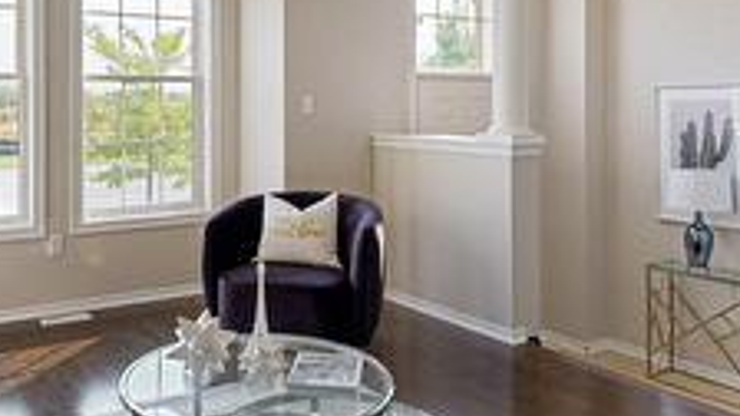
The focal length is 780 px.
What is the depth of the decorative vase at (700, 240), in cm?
459.4
